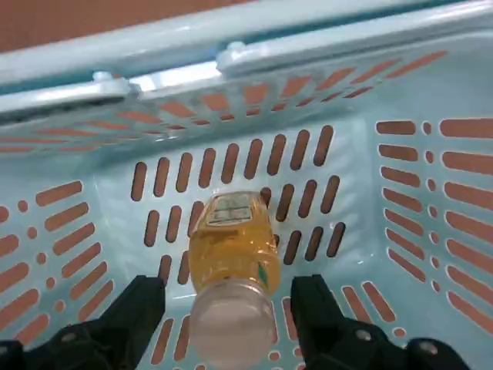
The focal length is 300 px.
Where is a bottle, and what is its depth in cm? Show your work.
Position in the image: (235, 264)
Edges: (191, 281), (279, 280)
Size in the image = √((279 - 191)² + (281 - 280)²) = 88 px
Actual size ≈ 5.3 cm
Distance = focal length × actual size / size in the image = 300 × 5.3 / 88 = 18.1 cm
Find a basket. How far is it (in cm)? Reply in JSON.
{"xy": [357, 122], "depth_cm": 26.6}
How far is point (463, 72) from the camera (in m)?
0.138
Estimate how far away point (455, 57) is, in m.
0.126
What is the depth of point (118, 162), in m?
0.274
